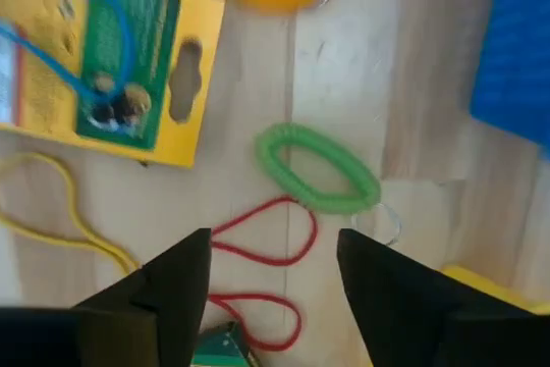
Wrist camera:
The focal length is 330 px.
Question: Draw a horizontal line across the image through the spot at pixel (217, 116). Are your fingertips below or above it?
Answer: In the image, the fingertips are below the spot at pixel (217, 116).

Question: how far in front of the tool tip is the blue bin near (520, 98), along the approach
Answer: The blue bin near (520, 98): 22 millimeters.

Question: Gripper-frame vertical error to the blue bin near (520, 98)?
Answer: It's 44 millimeters up.

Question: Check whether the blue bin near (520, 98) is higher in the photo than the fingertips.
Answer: Yes.

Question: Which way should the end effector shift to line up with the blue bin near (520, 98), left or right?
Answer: Right, that's it.

